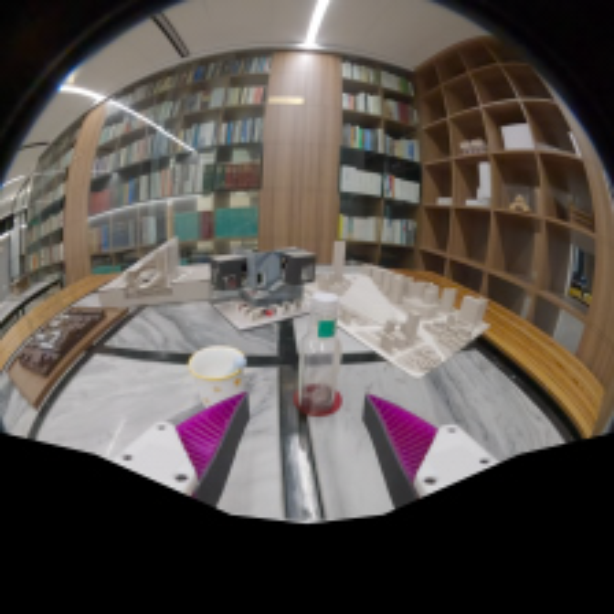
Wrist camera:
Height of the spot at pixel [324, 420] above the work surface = 0.0 cm
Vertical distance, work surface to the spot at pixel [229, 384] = 6.9 cm
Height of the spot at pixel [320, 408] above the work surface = 2.1 cm
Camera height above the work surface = 31.9 cm
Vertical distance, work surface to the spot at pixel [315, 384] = 7.5 cm
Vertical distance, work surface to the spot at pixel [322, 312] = 19.1 cm
